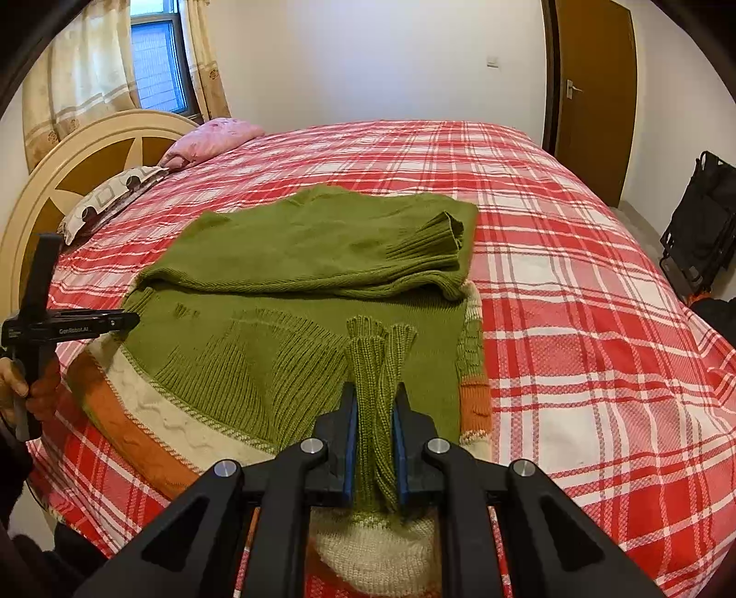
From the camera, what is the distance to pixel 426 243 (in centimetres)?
22.8

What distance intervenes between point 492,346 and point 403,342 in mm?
100

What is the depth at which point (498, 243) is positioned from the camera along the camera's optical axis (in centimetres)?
27.5

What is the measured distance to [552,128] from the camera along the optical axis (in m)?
1.472

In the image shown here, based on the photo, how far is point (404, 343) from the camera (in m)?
0.120

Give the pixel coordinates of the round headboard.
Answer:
(91, 152)

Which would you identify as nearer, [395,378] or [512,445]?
[395,378]

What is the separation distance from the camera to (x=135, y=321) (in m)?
0.234

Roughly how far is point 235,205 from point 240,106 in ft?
6.778

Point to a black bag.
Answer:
(698, 239)

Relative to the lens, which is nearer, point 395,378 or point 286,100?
point 395,378

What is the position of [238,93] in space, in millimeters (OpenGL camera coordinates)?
(-1059, 1781, -1532)

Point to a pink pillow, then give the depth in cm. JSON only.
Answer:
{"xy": [211, 137], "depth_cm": 109.5}

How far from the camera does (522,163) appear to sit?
493 millimetres

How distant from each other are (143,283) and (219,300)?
159mm

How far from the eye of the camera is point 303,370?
0.475 feet

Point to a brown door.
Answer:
[593,92]

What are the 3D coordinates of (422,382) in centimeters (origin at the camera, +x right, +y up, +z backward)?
(3.2, -4.0, -16.9)

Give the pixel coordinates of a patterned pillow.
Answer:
(110, 193)

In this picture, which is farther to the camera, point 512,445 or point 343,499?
point 512,445

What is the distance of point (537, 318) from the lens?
19.5 cm

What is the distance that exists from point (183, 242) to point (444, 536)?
427mm
